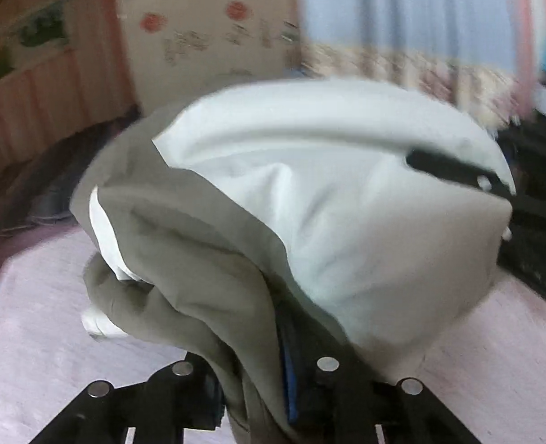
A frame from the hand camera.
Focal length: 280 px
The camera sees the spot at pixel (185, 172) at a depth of 13 cm.
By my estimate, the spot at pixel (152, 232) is 12 cm from the camera.
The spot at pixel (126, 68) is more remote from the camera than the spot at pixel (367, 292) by 221 cm.
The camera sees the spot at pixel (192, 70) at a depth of 216 cm.
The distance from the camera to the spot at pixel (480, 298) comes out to 9 cm.
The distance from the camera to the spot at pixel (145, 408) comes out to 5 cm.
